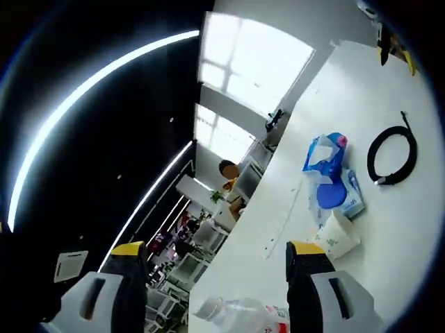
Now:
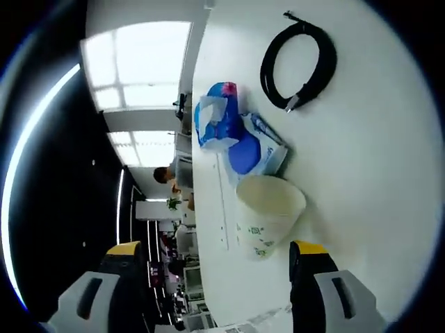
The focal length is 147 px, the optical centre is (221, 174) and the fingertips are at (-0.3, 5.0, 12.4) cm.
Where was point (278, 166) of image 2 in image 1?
[353, 214]
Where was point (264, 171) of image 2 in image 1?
[344, 212]
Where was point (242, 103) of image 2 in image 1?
[345, 157]
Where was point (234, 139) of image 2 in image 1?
[330, 180]
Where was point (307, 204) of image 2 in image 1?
[360, 244]
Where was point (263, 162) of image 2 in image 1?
[344, 207]
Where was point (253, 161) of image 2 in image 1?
[337, 202]
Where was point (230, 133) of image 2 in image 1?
[331, 175]
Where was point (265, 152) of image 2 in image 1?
[348, 201]
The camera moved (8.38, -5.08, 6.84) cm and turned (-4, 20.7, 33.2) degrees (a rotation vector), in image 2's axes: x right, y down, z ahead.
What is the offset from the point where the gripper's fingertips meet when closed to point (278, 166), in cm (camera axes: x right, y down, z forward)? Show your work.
Same point in image 1: (353, 214)
Lens distortion: too large to triangulate
Depth ≈ 16.8 cm
Right of the camera ≈ 6.8 cm
Down from the camera ≈ -1.0 cm
Offset = (right, down, depth) - fingertips = (6.8, -1.0, 16.8) - (-0.3, 5.0, 12.4) = (7.1, -6.0, 4.4) cm
Would closing now pinch that exact spot? no
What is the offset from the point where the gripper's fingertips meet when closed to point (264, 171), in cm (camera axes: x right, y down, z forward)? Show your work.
Same point in image 1: (344, 212)
Lens distortion: too large to triangulate
Depth ≈ 18.0 cm
Right of the camera = (x - centre x) * depth / focal length = (264 - 221) * 18.0 / 147 = 5.3 cm
Down from the camera = (y - centre y) * depth / focal length = (171 - 174) * 18.0 / 147 = -0.4 cm
Offset = (right, down, depth) - fingertips = (5.3, -0.4, 18.0) - (-0.3, 5.0, 12.4) = (5.6, -5.4, 5.6) cm
Would closing now pinch that exact spot? no
